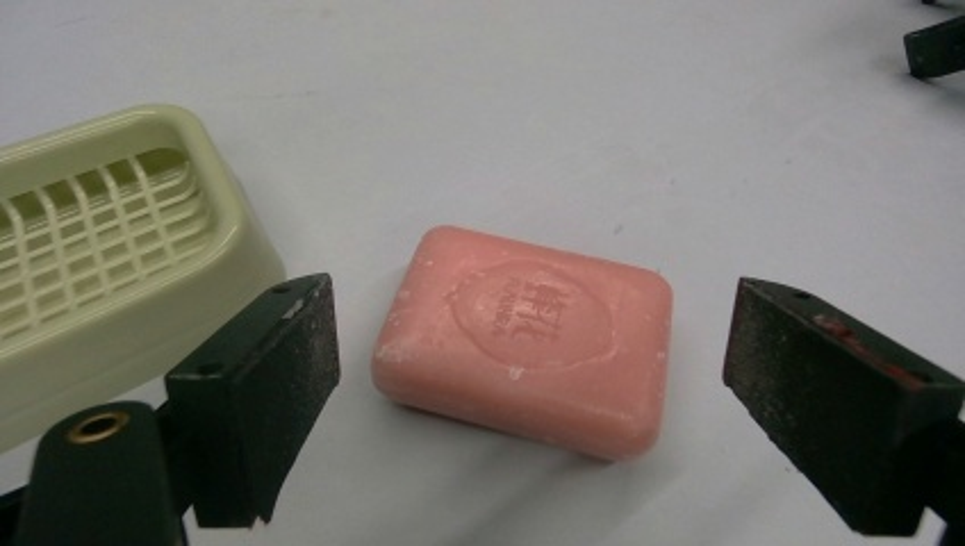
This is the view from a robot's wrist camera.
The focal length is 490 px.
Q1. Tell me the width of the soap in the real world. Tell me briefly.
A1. Looks like 5.2 cm.

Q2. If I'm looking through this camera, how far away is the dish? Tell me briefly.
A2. Somewhere near 15.9 cm.

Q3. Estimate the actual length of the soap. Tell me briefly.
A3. It's 7.4 cm long.

